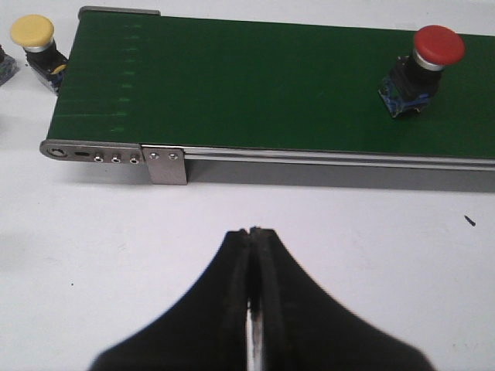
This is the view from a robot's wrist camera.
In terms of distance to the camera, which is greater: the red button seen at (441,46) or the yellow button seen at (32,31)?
the yellow button
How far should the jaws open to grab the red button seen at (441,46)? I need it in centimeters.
3.8 centimeters
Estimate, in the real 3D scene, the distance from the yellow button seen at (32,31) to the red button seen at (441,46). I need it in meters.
0.351 meters
